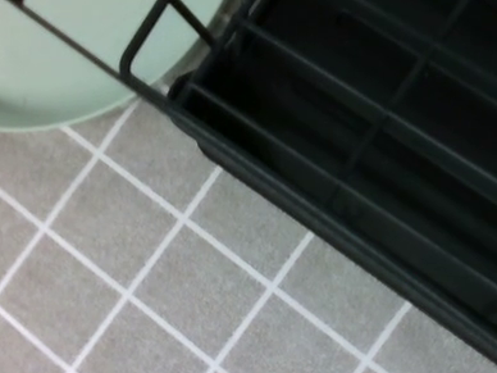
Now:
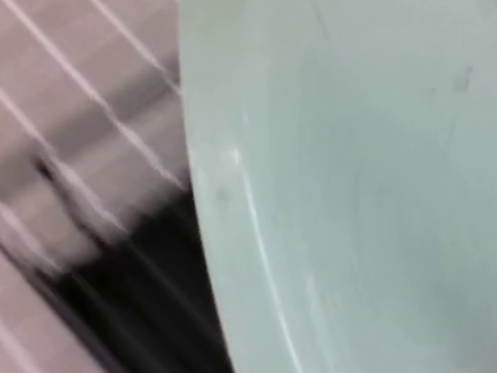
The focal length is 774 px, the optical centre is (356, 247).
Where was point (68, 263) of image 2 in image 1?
[169, 78]
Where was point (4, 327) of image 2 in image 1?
[119, 174]
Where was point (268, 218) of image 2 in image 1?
out of view
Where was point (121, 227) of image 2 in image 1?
[219, 17]
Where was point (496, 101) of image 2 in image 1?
out of view
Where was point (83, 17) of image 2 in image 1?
out of view
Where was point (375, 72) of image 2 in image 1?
out of view
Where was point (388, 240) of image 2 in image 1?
out of view
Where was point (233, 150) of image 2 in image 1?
out of view
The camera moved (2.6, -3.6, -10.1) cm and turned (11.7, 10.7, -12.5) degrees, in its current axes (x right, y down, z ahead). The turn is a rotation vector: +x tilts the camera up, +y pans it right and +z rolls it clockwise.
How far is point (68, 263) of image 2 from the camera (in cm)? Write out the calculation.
Same point in image 1: (169, 78)
Lens distortion: small
With the camera's turn undone = (169, 78) rotated by (-11.7, -10.7, 12.5) degrees = (42, 179)
Disparity in y = 179 − 263 = -84 px
Pixels from centre = 179 − 247 = -68 px
Depth = (focal length × move down − pixels from centre × move ahead) / disparity = (774 × (-3.6) − (-68) × (-10.1)) / (-84) = (-2786.4 − 686.8) / (-84) = -3473.2 / (-84) = 41.3 cm
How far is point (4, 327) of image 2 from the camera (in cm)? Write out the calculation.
Same point in image 1: (119, 174)
Lens distortion: small
With the camera's turn undone = (119, 174) rotated by (-11.7, -10.7, 12.5) degrees = (-42, 262)
Disparity in y = 262 − 327 = -65 px
Pixels from centre = 262 − 247 = 15 px
Depth = (focal length × move down − pixels from centre × move ahead) / disparity = (774 × (-3.6) − 15 × (-10.1)) / (-65) = (-2786.4 − (-151.5)) / (-65) = -2634.9 / (-65) = 40.5 cm
